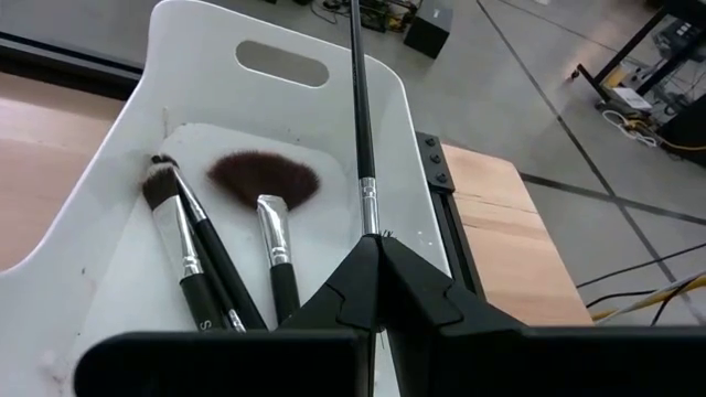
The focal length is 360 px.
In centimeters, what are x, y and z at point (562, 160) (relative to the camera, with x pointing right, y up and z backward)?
(141.1, 23.6, -240.6)

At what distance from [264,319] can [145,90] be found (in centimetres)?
13.0

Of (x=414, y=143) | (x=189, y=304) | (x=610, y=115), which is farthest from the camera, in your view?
(x=610, y=115)

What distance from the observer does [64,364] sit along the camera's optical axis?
13.9 cm

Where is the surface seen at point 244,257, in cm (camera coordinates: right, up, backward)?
(-5.9, -3.4, -19.7)

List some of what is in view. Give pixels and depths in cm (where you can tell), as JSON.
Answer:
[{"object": "dark fan brush", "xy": [265, 189], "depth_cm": 21.7}, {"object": "white bin", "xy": [110, 199], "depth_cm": 16.3}, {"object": "thin dark brush", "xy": [359, 110]}]

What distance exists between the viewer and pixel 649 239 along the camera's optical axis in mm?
2157

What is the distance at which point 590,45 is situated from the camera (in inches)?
175.04

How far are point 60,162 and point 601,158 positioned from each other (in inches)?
125.93

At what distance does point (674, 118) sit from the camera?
3218 mm

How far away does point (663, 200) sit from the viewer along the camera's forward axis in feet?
8.45

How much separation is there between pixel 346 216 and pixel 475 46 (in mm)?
3442

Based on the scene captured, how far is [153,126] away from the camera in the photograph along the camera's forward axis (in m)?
0.20

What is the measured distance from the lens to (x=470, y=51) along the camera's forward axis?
121.82 inches

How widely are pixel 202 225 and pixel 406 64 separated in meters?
2.52

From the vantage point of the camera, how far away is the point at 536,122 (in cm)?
264.0

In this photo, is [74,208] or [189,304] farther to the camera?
[189,304]

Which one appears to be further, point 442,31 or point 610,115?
point 610,115
